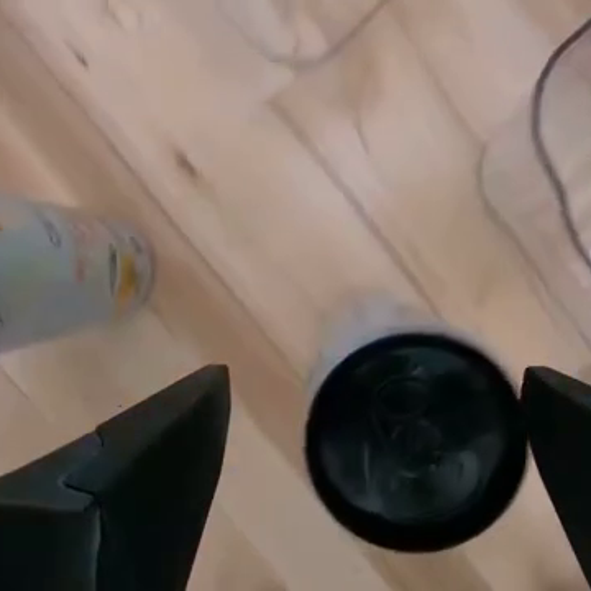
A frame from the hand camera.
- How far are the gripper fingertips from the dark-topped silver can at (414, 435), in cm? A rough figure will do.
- About 2cm
